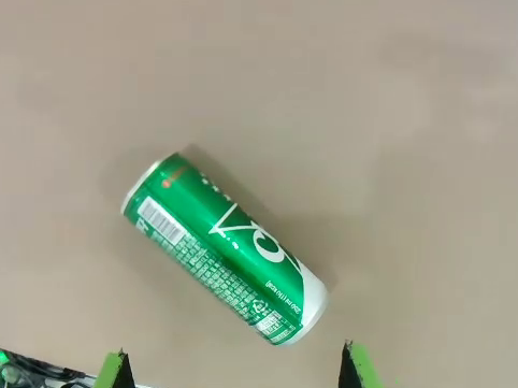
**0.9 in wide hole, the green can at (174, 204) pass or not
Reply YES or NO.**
NO.

